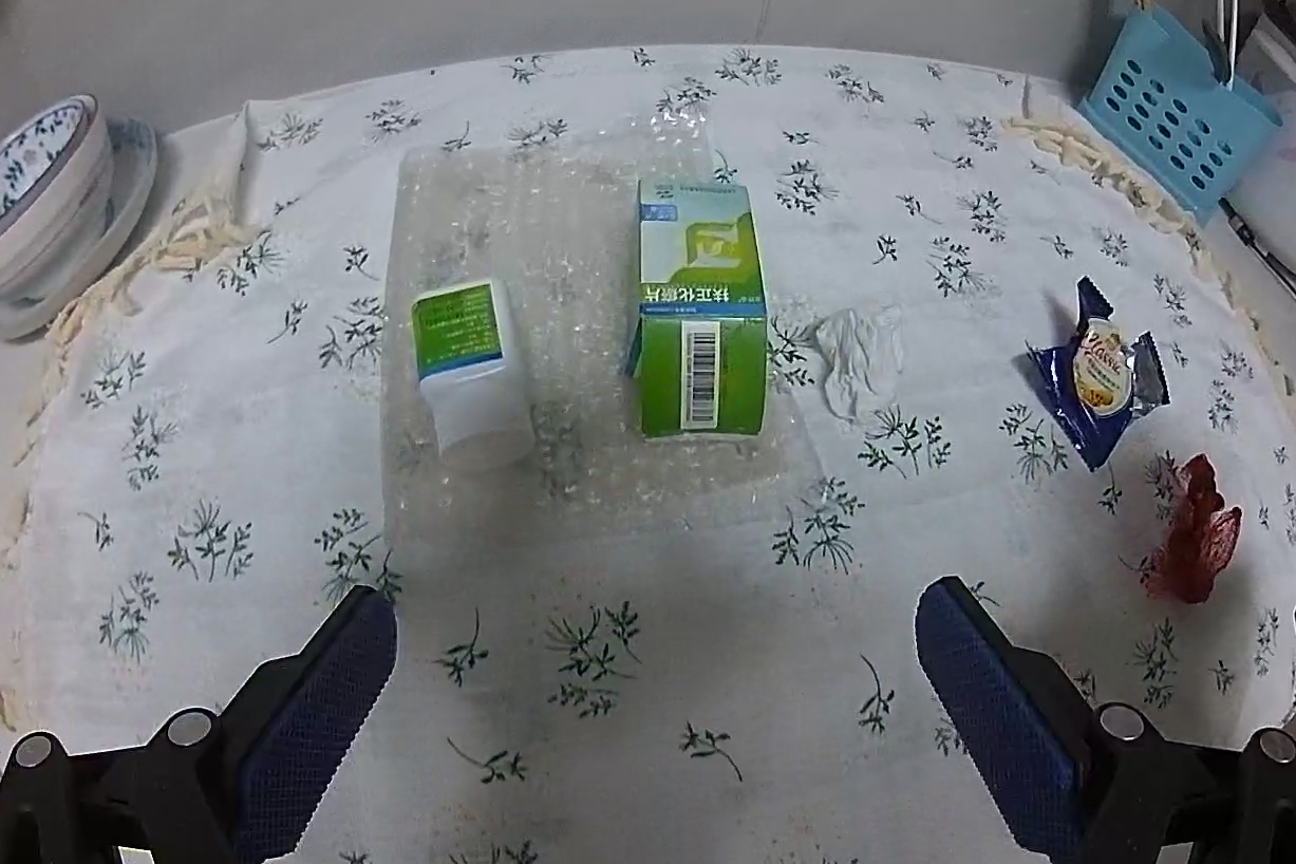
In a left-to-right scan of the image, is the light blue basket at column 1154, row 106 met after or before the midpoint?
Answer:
after
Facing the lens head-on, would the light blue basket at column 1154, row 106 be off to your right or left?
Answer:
left
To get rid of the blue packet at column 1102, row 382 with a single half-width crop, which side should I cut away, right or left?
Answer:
right
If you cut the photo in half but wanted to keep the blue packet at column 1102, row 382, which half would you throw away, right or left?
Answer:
left
